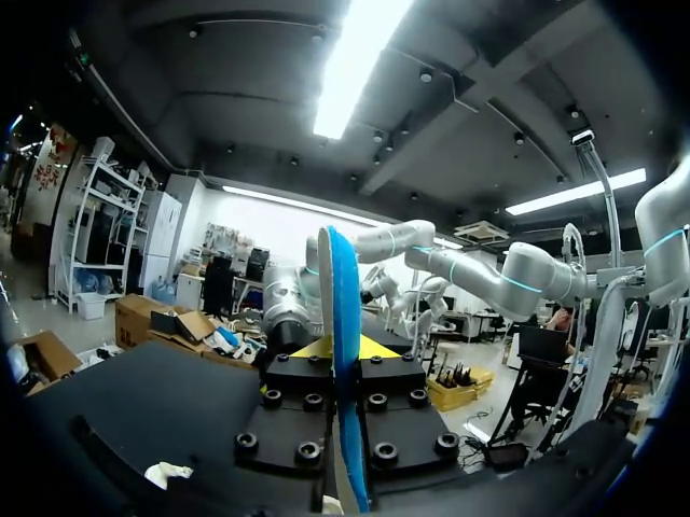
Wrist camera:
Input: How much distance separates the camera from the spot at <442, 189>?
Output: Looks like 14.5 ft.
Input: Tell me by how much the spot at <532, 155> is farther from the camera than the spot at <194, 387>.
Output: Close to 6.7 ft.
Input: What's the depth of the spot at <367, 167> in this frame?
Output: Estimated at 14.0 ft.
Input: Tell me if the spot at <247, 127> is nearer to the camera than 20 ft. Return a boolean.
Output: True
Input: In terms of distance from the camera, does the spot at <370, 84> exceed the spot at <513, 355>? Return a boolean.
Output: False
Input: Give me the direct distance from the spot at <194, 387> to the spot at <367, 167>.
Output: Close to 14.5 ft.
